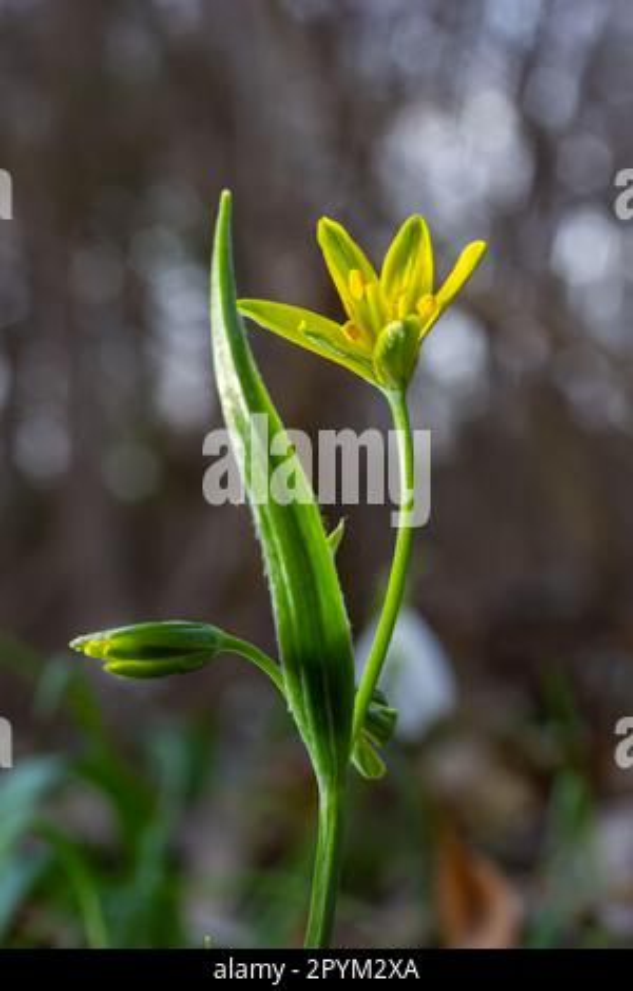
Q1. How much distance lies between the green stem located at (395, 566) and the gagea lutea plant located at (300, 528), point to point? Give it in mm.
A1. roughly 9 mm

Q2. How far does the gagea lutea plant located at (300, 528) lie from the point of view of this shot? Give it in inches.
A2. roughly 6.6 in

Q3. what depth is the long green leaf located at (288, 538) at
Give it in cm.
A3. roughly 16.7 cm

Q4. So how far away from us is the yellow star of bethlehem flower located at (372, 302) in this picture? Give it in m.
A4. roughly 0.179 m

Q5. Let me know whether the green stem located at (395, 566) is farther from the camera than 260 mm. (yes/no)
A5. no

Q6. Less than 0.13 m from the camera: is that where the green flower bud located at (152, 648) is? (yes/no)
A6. no

